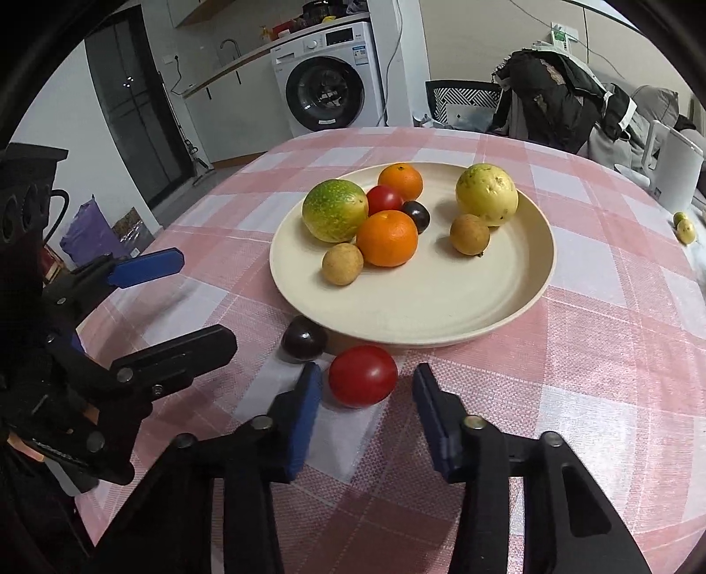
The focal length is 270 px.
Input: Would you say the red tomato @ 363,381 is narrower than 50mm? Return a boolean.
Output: true
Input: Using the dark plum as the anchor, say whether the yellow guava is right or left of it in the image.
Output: right
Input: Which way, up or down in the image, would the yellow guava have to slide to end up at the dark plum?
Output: down
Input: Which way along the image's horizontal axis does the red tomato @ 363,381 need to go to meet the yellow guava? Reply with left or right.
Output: right
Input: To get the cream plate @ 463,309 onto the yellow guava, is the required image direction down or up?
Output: up
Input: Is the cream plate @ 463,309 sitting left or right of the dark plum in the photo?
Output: right
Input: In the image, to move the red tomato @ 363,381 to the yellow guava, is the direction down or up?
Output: up
